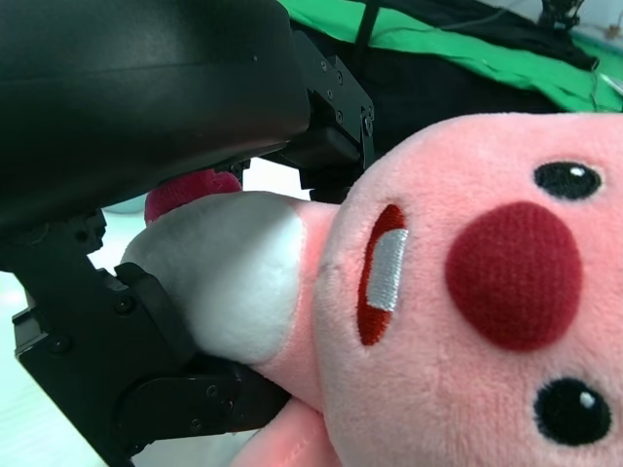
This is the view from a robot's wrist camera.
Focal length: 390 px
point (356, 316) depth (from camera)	7.6 centimeters
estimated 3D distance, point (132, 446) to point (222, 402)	2.0 centimeters
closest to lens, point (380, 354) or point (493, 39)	Point (380, 354)
